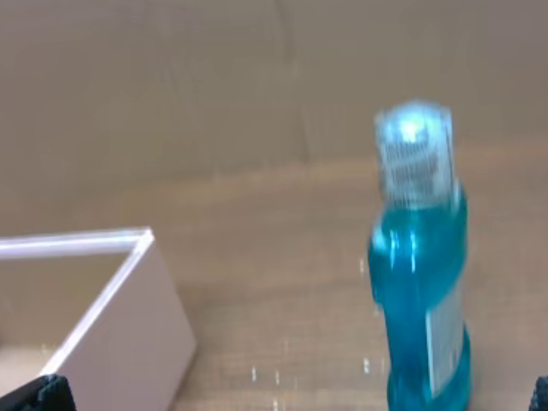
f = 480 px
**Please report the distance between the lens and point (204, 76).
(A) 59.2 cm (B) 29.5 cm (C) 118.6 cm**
(A) 59.2 cm

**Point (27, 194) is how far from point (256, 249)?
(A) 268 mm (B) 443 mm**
(B) 443 mm

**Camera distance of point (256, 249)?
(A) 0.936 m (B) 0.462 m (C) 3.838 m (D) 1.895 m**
(B) 0.462 m

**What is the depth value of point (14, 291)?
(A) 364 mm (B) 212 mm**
(A) 364 mm

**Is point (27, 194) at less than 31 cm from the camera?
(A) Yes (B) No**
(B) No

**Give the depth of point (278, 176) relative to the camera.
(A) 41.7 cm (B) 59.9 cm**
(B) 59.9 cm

